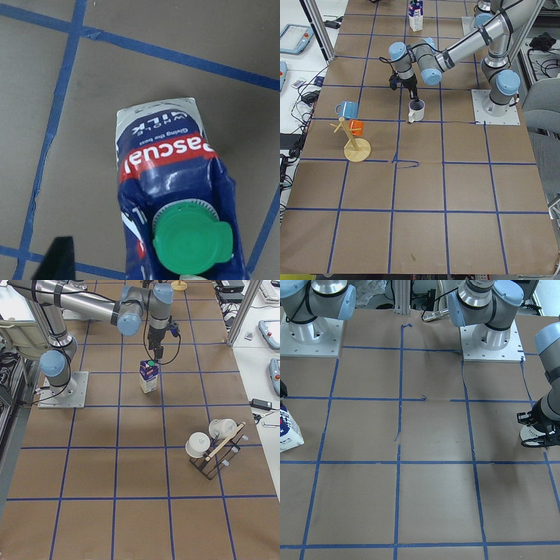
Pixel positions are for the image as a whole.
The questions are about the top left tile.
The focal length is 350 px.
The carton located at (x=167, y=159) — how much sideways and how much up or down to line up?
0.5 centimetres left / 3.5 centimetres up
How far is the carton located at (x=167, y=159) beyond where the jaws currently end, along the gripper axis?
1.5 centimetres
